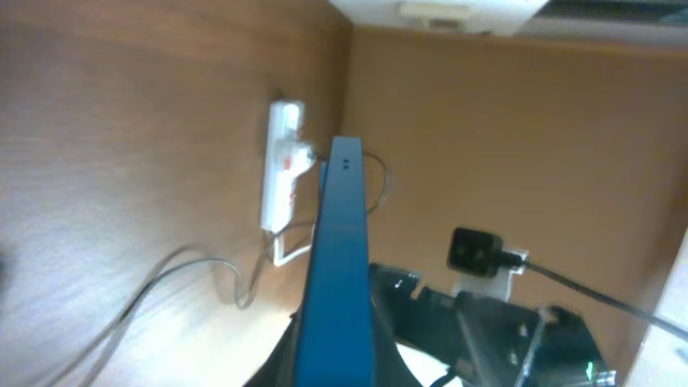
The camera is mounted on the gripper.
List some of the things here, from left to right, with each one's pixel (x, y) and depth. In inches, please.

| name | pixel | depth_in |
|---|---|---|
| gray cable | [118, 327] | 12.7 |
| white power strip | [287, 157] | 20.4 |
| black power adapter | [475, 253] | 12.7 |

